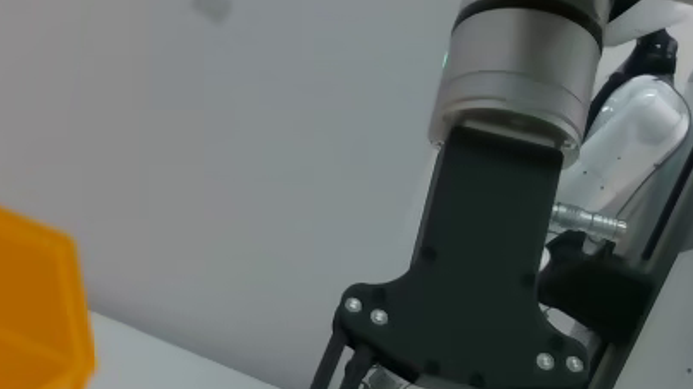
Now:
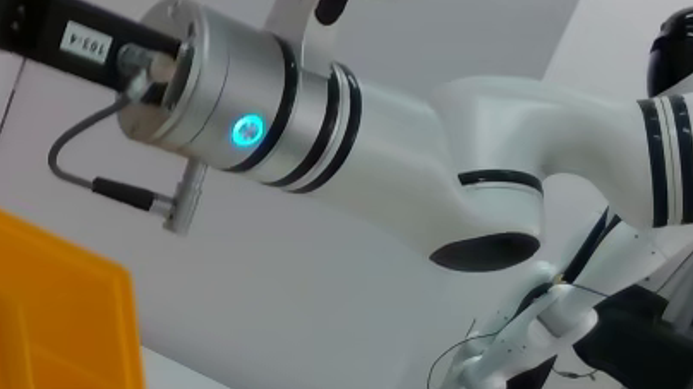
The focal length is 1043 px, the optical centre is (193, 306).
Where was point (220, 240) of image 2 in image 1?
[167, 200]
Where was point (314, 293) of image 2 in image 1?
[267, 249]
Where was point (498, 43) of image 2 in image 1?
out of view
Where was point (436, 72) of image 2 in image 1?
[379, 15]
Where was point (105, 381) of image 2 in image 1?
[52, 354]
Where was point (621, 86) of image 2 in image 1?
hidden
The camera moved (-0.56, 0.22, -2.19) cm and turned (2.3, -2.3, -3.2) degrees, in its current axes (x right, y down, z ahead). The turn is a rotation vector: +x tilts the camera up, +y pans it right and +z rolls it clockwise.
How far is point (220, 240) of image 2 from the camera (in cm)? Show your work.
Match in image 1: (167, 200)
Lens distortion: small
Corrected for the turn = (167, 200) rotated by (-2.3, 2.3, 3.2) degrees = (214, 242)
Shift in x = 214 − 220 = -6 px, too small to triangulate
Depth ≈ 88.9 cm
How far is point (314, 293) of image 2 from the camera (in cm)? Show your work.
Match in image 1: (267, 249)
Lens distortion: small
Corrected for the turn = (267, 249) rotated by (-2.3, 2.3, 3.2) degrees = (311, 296)
Shift in x = 311 − 314 = -3 px, too small to triangulate
Depth ≈ 87.7 cm
